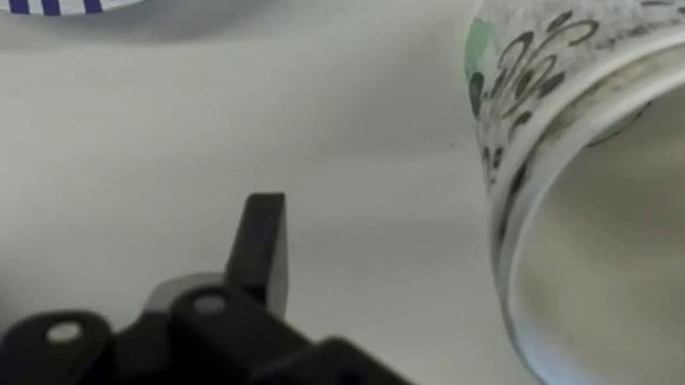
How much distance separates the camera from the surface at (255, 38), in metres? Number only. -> 0.26
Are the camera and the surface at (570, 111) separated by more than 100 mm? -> yes
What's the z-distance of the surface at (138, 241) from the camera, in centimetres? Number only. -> 30
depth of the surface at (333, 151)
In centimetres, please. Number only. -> 28
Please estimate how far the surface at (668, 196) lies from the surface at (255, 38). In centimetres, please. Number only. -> 13
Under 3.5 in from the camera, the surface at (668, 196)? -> no
